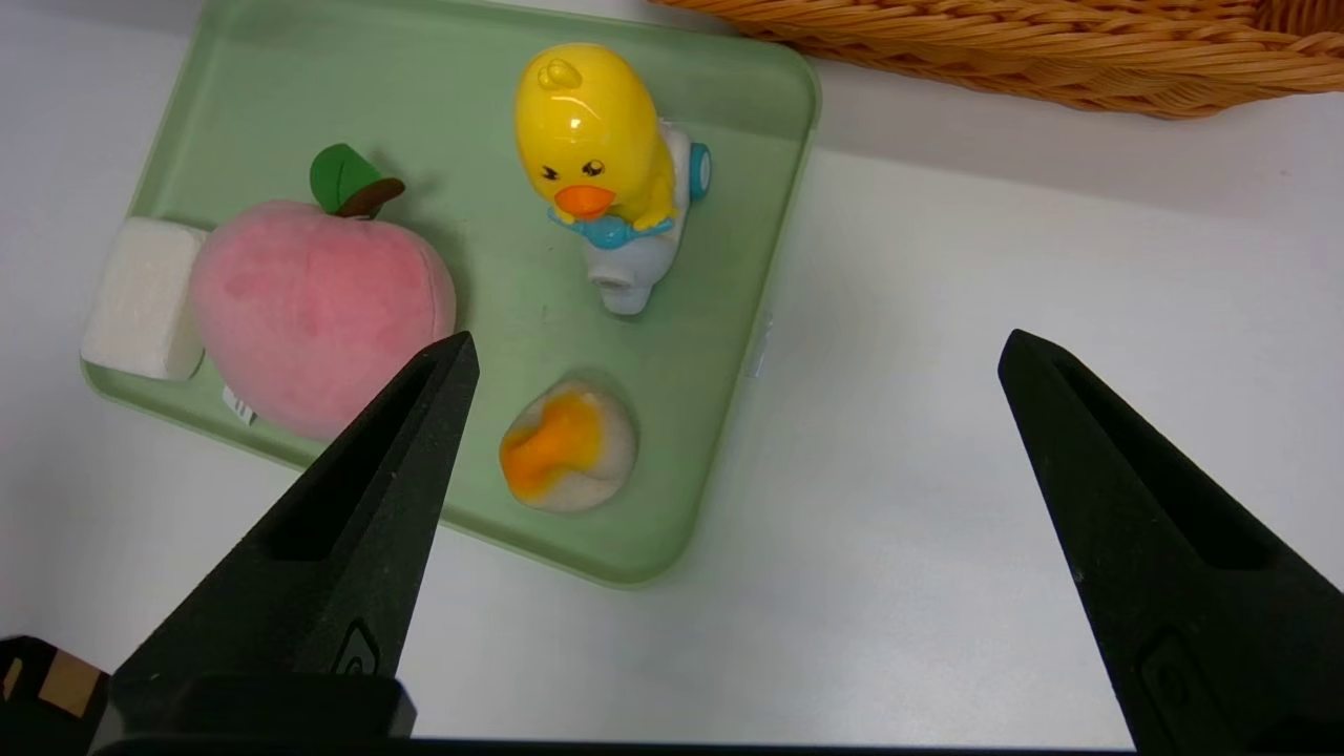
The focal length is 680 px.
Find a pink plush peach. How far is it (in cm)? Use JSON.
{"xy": [323, 297], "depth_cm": 28.0}
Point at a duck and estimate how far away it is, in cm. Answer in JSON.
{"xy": [594, 153], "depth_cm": 23.5}
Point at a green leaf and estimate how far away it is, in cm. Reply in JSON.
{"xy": [342, 171], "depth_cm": 33.2}
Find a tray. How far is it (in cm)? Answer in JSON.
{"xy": [384, 77], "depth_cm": 39.5}
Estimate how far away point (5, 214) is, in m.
0.444
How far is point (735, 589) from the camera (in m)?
0.308
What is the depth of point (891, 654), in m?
0.289
